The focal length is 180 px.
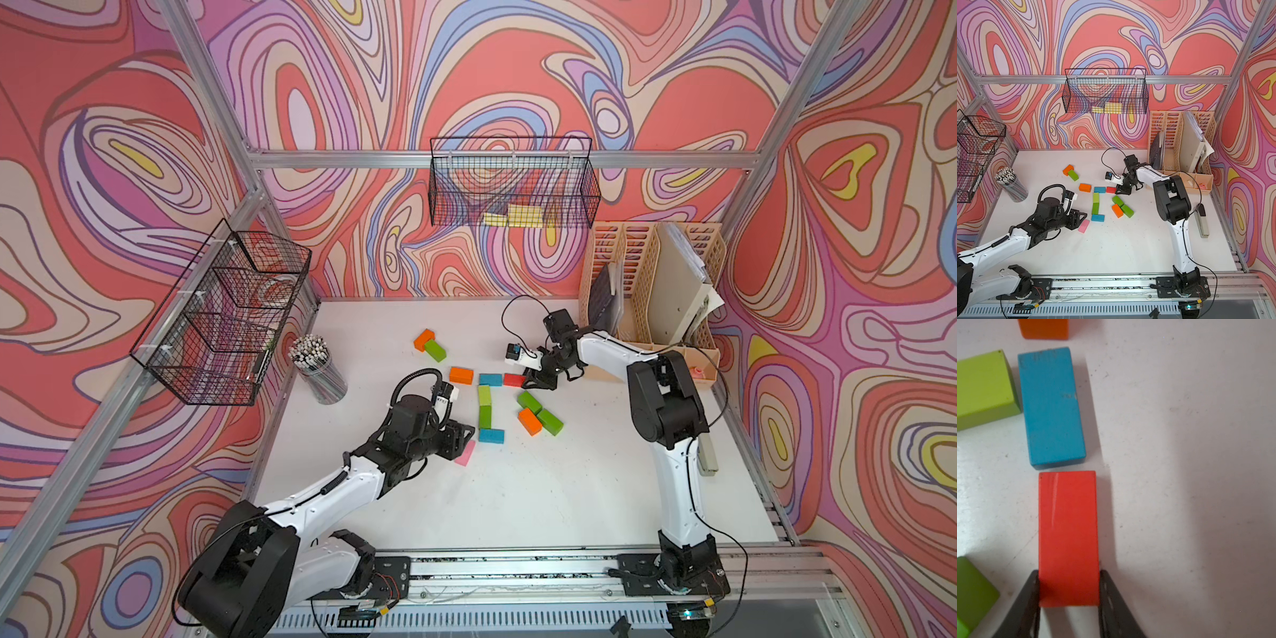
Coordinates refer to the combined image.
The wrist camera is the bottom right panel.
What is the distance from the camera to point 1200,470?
0.12 metres

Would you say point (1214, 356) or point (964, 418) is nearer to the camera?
point (964, 418)

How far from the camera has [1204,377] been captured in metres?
0.13

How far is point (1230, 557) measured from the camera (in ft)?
0.40

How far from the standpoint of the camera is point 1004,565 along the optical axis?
0.286ft

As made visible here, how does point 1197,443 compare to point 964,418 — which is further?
point 1197,443

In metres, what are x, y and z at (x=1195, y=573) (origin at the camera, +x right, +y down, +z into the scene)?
(0.042, 0.050, 0.115)

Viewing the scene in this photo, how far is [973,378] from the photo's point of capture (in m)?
0.08

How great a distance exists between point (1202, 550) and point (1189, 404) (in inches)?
3.25

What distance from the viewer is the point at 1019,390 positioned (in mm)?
100

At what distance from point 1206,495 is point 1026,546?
0.357ft

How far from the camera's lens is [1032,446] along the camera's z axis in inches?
3.34

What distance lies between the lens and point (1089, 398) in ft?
0.36

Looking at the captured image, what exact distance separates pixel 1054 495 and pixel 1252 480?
119 mm

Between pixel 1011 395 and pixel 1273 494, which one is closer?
pixel 1011 395

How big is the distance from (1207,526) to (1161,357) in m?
0.10

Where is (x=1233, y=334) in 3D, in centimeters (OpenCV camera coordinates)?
(7.5, -8.9, 14.1)
